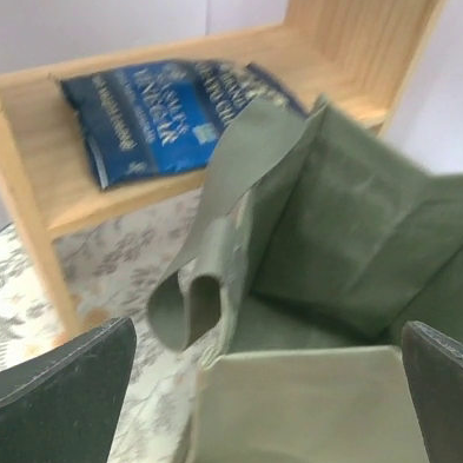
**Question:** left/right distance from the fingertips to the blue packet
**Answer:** 10.4 cm left.

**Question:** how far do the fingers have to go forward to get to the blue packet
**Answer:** Around 28.4 cm.

